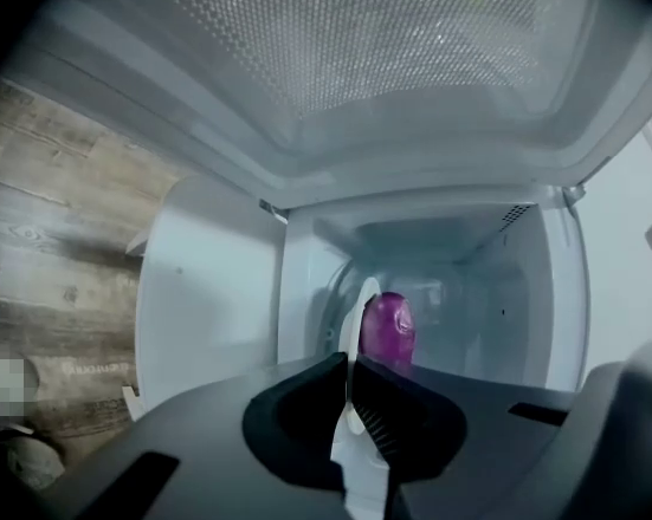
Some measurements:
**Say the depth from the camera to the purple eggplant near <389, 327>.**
0.119 metres.

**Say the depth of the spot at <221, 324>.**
0.118 metres.

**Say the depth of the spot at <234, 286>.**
0.132 metres.

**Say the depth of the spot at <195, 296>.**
0.104 metres.

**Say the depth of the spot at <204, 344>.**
0.103 metres.

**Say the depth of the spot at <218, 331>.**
0.115 metres.

